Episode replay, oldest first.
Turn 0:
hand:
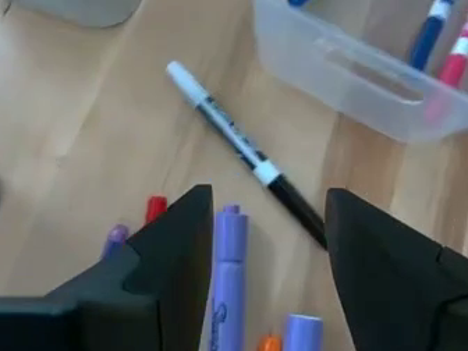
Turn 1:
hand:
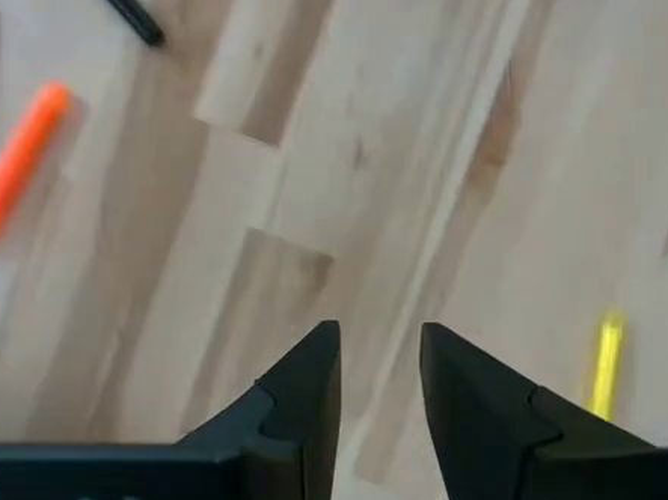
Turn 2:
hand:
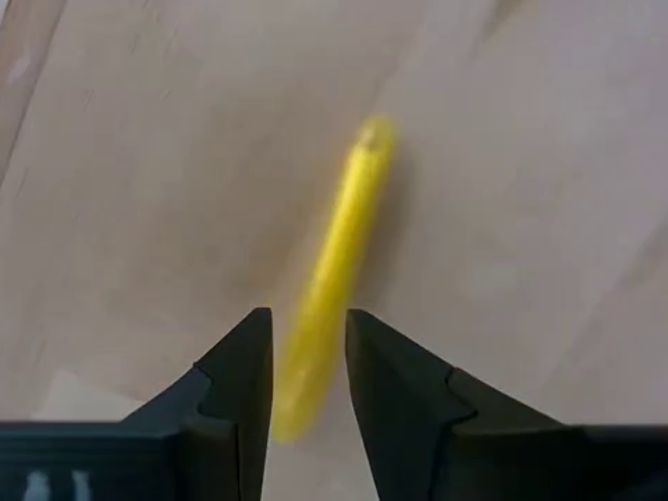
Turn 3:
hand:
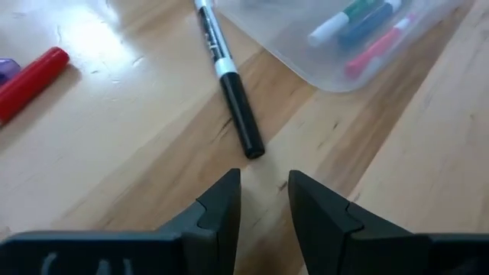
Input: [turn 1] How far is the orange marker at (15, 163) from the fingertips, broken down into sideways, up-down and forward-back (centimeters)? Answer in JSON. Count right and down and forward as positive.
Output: {"right_cm": -16.6, "down_cm": -2.2, "forward_cm": 13.4}
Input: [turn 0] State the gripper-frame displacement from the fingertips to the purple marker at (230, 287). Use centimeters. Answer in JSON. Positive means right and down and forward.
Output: {"right_cm": -1.4, "down_cm": 9.1, "forward_cm": 8.6}
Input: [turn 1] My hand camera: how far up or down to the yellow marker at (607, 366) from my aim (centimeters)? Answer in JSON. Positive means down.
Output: {"down_cm": 7.2}
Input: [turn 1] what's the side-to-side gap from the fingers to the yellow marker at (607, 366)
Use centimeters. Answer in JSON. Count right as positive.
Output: {"right_cm": 11.8}
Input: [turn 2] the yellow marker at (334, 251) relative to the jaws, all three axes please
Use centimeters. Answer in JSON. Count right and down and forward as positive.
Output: {"right_cm": 0.6, "down_cm": -1.4, "forward_cm": 2.1}
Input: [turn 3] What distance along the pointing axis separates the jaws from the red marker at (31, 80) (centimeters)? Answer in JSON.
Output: {"value_cm": 3.4}
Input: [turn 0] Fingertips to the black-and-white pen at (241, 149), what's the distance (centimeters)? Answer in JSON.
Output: {"value_cm": 13.8}
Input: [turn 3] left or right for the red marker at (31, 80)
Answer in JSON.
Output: {"value": "left"}
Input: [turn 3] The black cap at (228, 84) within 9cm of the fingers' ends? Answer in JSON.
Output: {"value": true}
